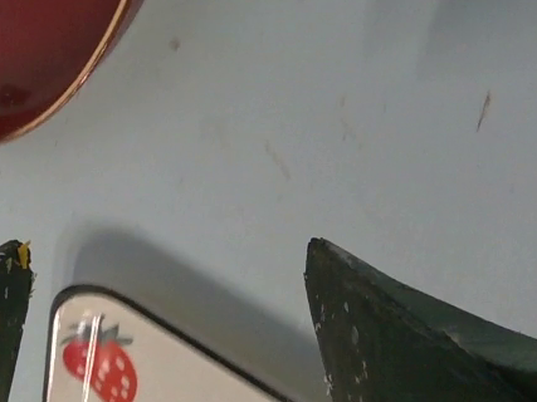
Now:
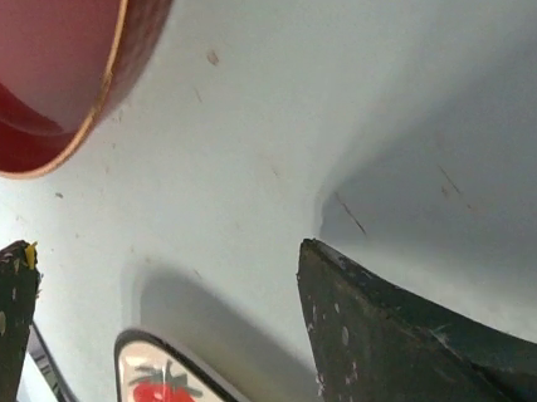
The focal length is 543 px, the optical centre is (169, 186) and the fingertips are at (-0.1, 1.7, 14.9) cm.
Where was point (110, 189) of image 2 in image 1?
[56, 161]
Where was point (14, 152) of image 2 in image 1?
out of view
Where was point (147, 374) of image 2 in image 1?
[76, 333]
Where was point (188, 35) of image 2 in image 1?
[154, 24]
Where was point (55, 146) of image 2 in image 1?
[2, 127]
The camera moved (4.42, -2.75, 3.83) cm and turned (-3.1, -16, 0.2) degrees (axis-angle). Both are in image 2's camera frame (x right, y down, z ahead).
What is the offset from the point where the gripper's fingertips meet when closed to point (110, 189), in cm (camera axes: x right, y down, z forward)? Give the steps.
In image 1: (56, 161)
Lens distortion: small
Corrected for the turn = (56, 161) rotated by (3.1, 16, -0.2) degrees = (209, 132)
Parallax in x = 209 - 110 = 99 px
Pixels from centre = 209 - 169 = 40 px
Depth = (focal length × move right - pixels from centre × move ahead) / parallax = (543 × 4.42 - 40 × 3.83) / 99 = (2400.06 - 153.2) / 99 = 2246.86 / 99 = 22.7 cm
Right of the camera = (x - centre x) × depth / focal length = (110 - 169) × 22.7 / 543 = -2.5 cm
Down from the camera = (y - centre y) × depth / focal length = (189 - 186) × 22.7 / 543 = 0.1 cm
From the fingertips = (right, down, depth) - fingertips = (-2.5, 0.1, 22.7) - (-0.1, 1.7, 14.9) = (-2.4, -1.6, 7.8) cm
If I closed now, would that point be between the fingertips? no
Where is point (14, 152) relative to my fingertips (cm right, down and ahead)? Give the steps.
In image 1: out of view, so can't triangulate
Depth by eye ≈ 24.2 cm
Right of the camera = (x - centre x) × depth / focal length = (14 - 169) × 24.2 / 543 = -6.9 cm
Down from the camera = (y - centre y) × depth / focal length = (152 - 186) × 24.2 / 543 = -1.5 cm
From the fingertips = (right, down, depth) - fingertips = (-6.9, -1.5, 24.2) - (-0.1, 1.7, 14.9) = (-6.8, -3.2, 9.3) cm
If I closed now, would that point be between the fingertips? no
